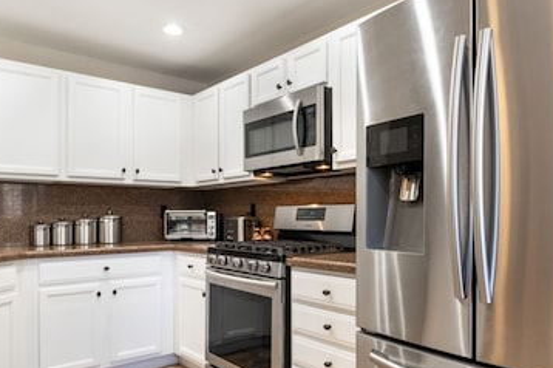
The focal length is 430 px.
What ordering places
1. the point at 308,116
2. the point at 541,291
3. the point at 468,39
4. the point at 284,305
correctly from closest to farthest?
the point at 541,291 < the point at 468,39 < the point at 284,305 < the point at 308,116

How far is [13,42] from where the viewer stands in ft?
11.2

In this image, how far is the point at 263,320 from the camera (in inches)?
90.7

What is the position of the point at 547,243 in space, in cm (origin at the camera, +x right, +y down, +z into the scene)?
(67, 15, 102)

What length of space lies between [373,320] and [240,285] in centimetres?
116

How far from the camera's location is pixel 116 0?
2798 millimetres

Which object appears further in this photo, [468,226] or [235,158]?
[235,158]

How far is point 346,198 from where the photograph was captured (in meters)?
2.77

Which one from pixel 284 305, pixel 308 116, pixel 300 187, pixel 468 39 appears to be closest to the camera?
pixel 468 39

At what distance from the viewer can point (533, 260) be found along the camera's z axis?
3.39 feet

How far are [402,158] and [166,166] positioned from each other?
8.69ft

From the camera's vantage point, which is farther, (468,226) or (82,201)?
(82,201)

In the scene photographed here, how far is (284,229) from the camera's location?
3025 mm

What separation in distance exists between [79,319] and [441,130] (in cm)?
264

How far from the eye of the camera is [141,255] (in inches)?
125

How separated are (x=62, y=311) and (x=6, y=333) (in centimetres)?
35

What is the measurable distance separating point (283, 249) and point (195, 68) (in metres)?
2.30

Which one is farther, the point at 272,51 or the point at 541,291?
the point at 272,51

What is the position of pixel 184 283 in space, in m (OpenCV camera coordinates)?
(-0.68, 0.75, 3.16)

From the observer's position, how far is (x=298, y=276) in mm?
2116

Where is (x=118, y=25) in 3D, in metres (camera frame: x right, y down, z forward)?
(-1.06, -1.05, 3.14)

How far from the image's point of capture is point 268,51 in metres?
3.58

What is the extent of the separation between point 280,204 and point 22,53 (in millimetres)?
2232
